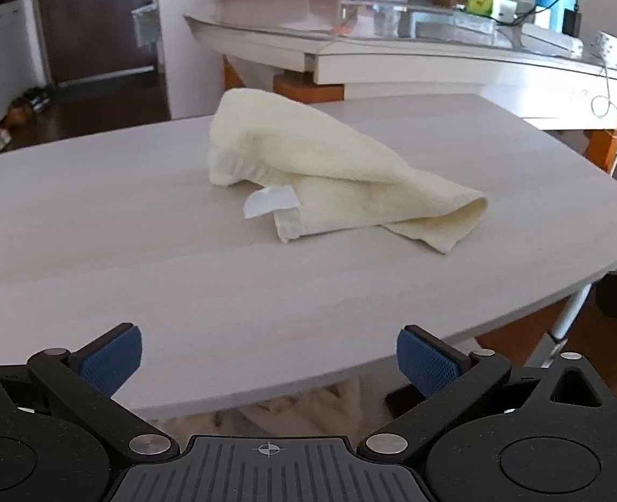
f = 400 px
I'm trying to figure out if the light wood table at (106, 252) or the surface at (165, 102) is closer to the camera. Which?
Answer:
The light wood table at (106, 252).
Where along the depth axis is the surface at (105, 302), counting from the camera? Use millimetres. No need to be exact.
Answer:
230 mm.
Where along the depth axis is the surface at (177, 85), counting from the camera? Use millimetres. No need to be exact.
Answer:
1827 mm.
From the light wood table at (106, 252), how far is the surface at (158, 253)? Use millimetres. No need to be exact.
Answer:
42 mm.
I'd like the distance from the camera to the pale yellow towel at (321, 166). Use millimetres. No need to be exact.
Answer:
292 mm.
